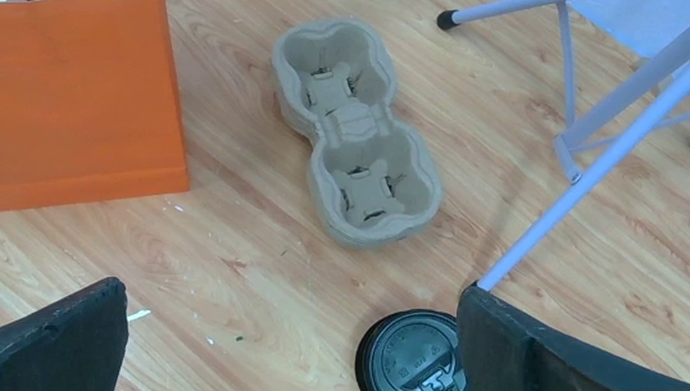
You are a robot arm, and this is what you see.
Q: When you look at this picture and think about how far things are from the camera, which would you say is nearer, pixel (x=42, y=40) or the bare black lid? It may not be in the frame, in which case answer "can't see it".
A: pixel (x=42, y=40)
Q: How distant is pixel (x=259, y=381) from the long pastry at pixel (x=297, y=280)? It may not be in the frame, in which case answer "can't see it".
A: can't see it
